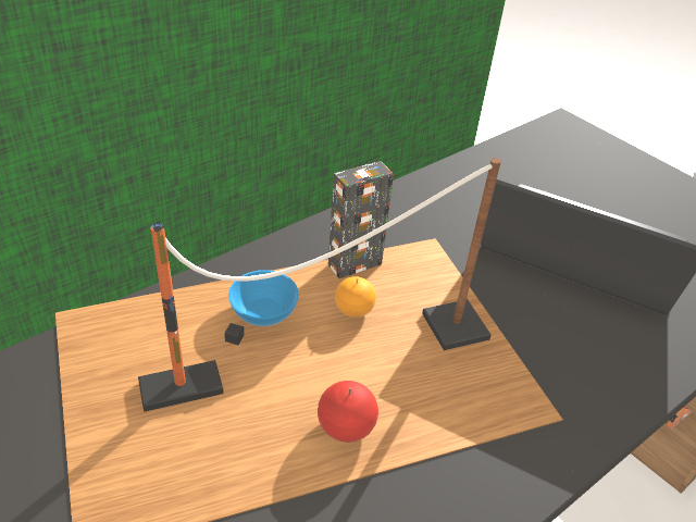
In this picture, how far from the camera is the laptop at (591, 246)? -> 105.0 cm
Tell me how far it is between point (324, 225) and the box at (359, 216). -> 18.0 cm
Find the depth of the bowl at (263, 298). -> 107.0 cm
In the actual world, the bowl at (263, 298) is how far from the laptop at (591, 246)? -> 49.6 cm
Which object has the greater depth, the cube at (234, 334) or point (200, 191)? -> point (200, 191)
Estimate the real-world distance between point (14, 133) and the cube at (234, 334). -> 45.6 cm
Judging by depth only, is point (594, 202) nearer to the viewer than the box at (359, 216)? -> no
